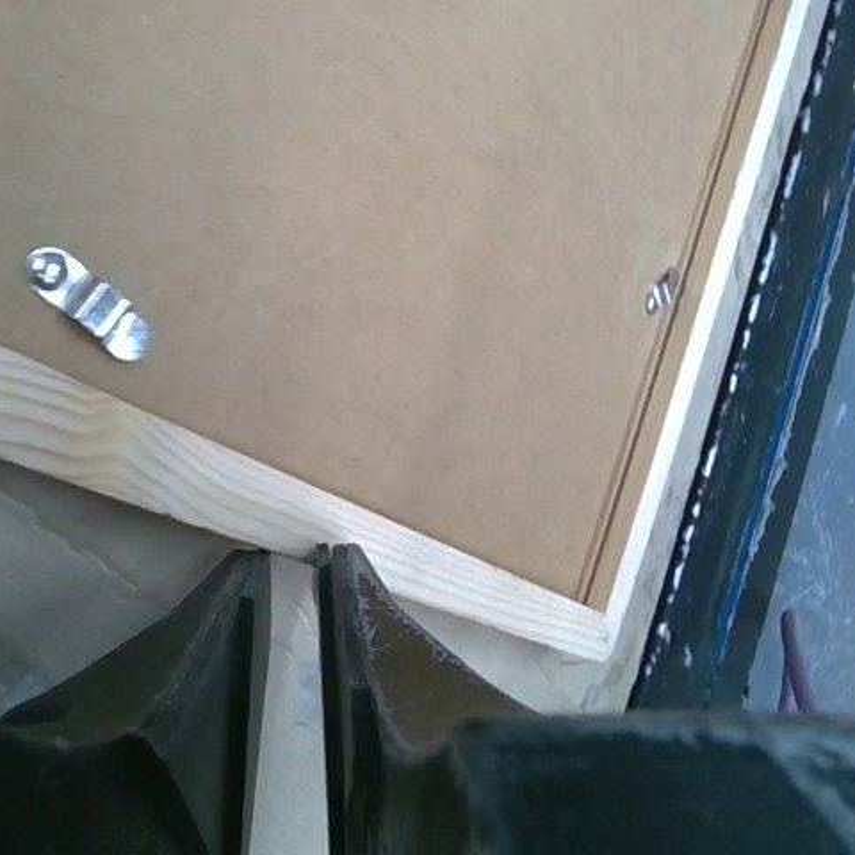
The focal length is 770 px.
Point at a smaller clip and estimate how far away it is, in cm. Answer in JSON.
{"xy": [661, 289], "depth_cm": 25.8}
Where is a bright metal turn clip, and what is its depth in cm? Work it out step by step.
Location: (88, 303)
Opposite edges: (30, 254), (147, 350)
Apparent size = √((147 - 30)² + (350 - 254)²) = 151 px
Real size ≈ 2.4 cm
Depth = focal length × real size / apparent size = 770 × 2.4 / 151 = 12.2 cm
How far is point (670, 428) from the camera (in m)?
0.26
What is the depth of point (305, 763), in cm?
18.2
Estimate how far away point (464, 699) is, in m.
0.08
